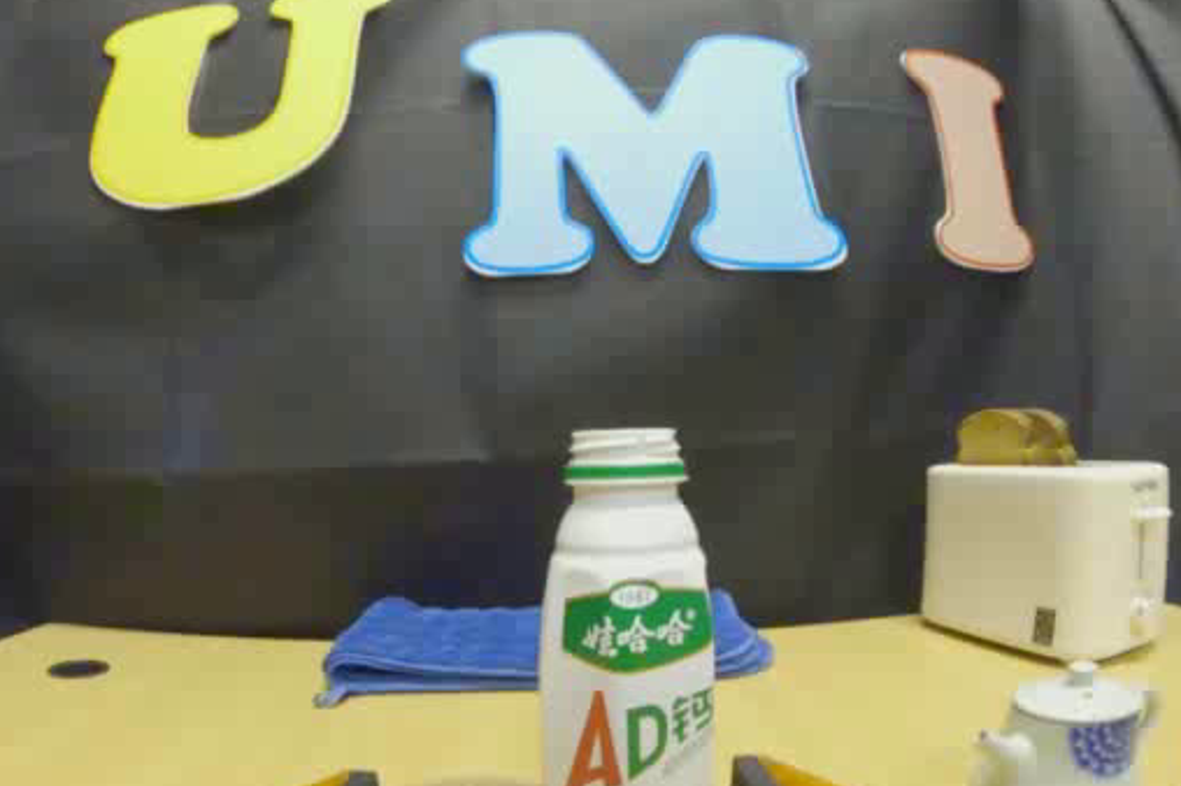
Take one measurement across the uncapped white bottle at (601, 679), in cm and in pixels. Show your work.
Physical size ≈ 6.0 cm
Opposite edges: (537, 678), (716, 681)
Apparent size = √((716 - 537)² + (681 - 678)²) = 179 px
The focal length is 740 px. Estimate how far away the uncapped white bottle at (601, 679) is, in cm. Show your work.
Depth = focal length × physical size / apparent size = 740 × 6.0 / 179 = 24.8 cm
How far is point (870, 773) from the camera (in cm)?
34.8
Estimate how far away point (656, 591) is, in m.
0.226
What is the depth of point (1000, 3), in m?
0.684
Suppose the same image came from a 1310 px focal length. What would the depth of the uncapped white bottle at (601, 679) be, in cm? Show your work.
Depth = focal length × physical size / apparent size = 1310 × 6.0 / 179 = 43.9 cm
